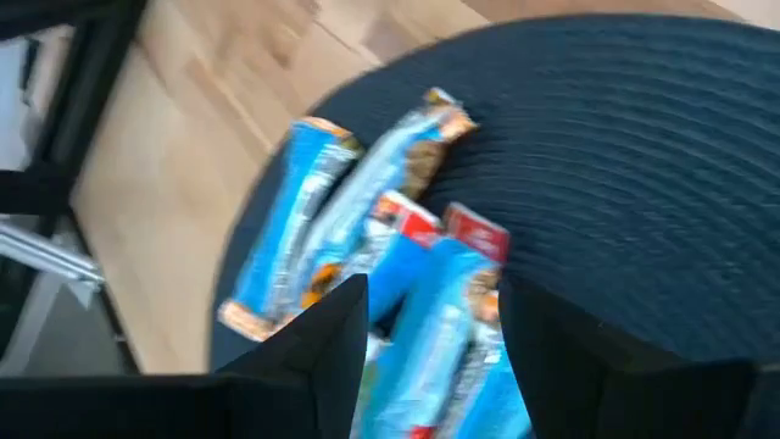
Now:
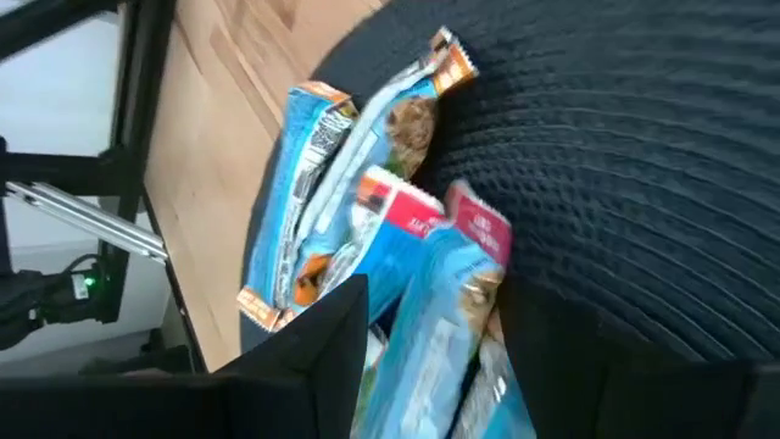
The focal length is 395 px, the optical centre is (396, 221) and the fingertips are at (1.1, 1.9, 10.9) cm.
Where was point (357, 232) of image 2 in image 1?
[370, 242]
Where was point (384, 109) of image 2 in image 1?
[400, 146]
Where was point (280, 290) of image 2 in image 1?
[272, 301]
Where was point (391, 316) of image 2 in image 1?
[394, 315]
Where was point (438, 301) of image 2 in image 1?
[442, 298]
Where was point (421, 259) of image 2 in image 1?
[426, 263]
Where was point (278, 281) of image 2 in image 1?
[271, 291]
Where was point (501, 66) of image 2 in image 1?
[485, 121]
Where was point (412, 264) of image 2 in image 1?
[417, 268]
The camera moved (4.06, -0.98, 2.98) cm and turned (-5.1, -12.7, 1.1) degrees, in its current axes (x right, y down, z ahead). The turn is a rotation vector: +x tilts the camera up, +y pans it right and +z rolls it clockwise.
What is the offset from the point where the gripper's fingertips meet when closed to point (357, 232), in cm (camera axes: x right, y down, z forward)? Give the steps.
Match in image 1: (370, 242)
Lens distortion: small
Without the rotation = (370, 242) rotated by (5.1, 12.7, -1.1) degrees = (458, 206)
Parallax in x = 458 - 357 = 101 px
Pixels from centre = 458 - 396 = 62 px
Depth = (focal length · move right - pixels from centre · move ahead) / parallax = (395 · 4.06 - 62 · 2.98) / 101 = (1603.7 - 184.76) / 101 = 1418.94 / 101 = 14.0 cm
Right of the camera = (x - centre x) · depth / focal length = (357 - 396) · 14.0 / 395 = -1.4 cm
Down from the camera = (y - centre y) · depth / focal length = (232 - 221) · 14.0 / 395 = 0.4 cm
From the fingertips = (right, down, depth) - fingertips = (-1.4, 0.4, 14.0) - (1.1, 1.9, 10.9) = (-2.5, -1.5, 3.1) cm
Between the fingers? no
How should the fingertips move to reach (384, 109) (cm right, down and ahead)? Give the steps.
Match in image 1: (400, 146)
Lens distortion: small
Without the rotation = (400, 146) rotated by (5.1, 12.7, -1.1) degrees = (488, 105)
Parallax in x = 488 - 384 = 104 px
Pixels from centre = 488 - 396 = 92 px
Depth = (focal length · move right - pixels from centre · move ahead) / parallax = (395 · 4.06 - 92 · 2.98) / 104 = (1603.7 - 274.16) / 104 = 1329.54 / 104 = 12.8 cm
Right of the camera = (x - centre x) · depth / focal length = (384 - 396) · 12.8 / 395 = -0.4 cm
Down from the camera = (y - centre y) · depth / focal length = (109 - 221) · 12.8 / 395 = -3.6 cm
From the fingertips = (right, down, depth) - fingertips = (-0.4, -3.6, 12.8) - (1.1, 1.9, 10.9) = (-1.5, -5.5, 1.9) cm
Between the fingers? no
